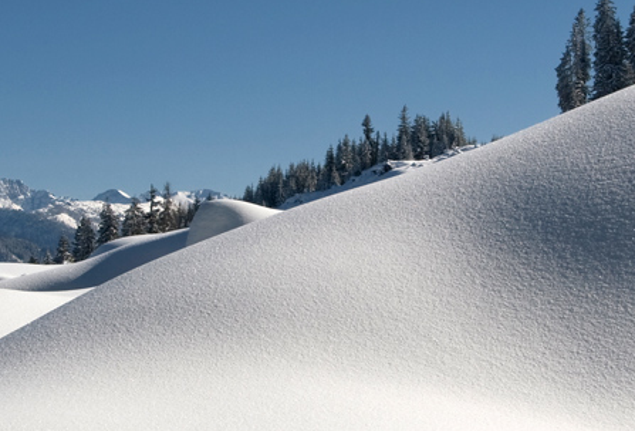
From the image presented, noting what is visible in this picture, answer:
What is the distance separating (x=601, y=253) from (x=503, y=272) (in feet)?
3.99

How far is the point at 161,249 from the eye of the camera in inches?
1426

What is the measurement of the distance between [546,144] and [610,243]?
381cm

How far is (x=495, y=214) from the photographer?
10774 mm

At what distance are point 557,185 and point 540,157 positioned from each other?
1.38 meters

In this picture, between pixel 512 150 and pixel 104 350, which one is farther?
pixel 512 150

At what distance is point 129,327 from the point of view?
9.03m

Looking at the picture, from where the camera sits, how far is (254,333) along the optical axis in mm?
8464

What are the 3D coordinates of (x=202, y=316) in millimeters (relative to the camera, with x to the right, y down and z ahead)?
(-1408, 1229, 8978)

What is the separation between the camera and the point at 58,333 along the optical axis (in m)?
9.30

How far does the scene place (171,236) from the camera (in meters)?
38.5

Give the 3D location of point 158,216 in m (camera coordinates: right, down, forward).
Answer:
(-17.10, 0.13, 78.59)

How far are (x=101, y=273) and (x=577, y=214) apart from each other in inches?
938

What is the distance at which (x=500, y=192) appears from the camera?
447 inches

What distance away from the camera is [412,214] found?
11.3 m

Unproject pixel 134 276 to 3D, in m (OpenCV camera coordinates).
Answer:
(-2.88, 0.95, 11.50)

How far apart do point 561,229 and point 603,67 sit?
223 ft

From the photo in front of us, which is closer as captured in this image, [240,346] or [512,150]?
[240,346]

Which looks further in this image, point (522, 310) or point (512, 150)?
point (512, 150)

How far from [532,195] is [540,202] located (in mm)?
303

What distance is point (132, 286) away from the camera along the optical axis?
10678 mm
